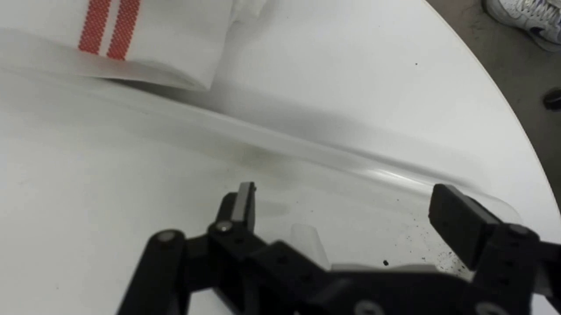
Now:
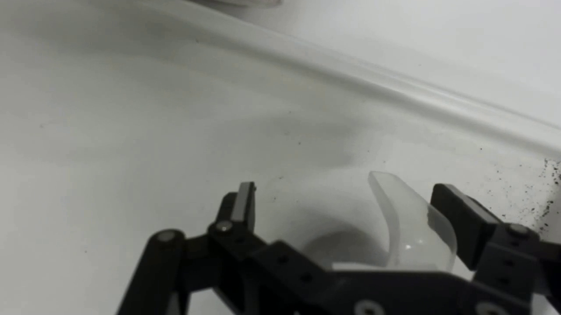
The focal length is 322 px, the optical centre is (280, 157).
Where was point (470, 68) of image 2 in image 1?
[384, 130]
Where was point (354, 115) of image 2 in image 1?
[284, 172]
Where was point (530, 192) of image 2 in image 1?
hidden
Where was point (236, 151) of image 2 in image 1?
[183, 203]
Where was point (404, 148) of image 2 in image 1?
[329, 199]
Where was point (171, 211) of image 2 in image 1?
[128, 253]
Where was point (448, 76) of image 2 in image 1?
[365, 138]
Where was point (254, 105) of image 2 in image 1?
[197, 164]
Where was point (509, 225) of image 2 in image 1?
on the gripper
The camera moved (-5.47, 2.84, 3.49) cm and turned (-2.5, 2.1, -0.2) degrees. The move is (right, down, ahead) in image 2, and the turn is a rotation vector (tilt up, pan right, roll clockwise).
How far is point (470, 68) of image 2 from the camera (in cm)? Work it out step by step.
Match in image 1: (384, 130)
Lens distortion: small
With the camera's turn undone = (384, 130) rotated by (2.5, -2.1, 0.2) degrees = (372, 117)
Shift in x = 372 − 470 = -98 px
Pixels from centre = 372 − 280 = 92 px
Depth = (focal length × move right − pixels from centre × move ahead) / shift = (322 × (-5.47) − 92 × 3.49) / (-98) = (-1761.34 − 321.08) / (-98) = -2082.42 / (-98) = 21.2 cm
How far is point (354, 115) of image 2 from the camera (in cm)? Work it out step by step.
Match in image 1: (284, 172)
Lens distortion: small
With the camera's turn undone = (284, 172) rotated by (2.5, -2.1, 0.2) degrees = (272, 158)
Shift in x = 272 − 354 = -82 px
Pixels from centre = 272 − 280 = -8 px
Depth = (focal length × move right − pixels from centre × move ahead) / shift = (322 × (-5.47) − (-8) × 3.49) / (-82) = (-1761.34 − (-27.92)) / (-82) = -1733.42 / (-82) = 21.1 cm
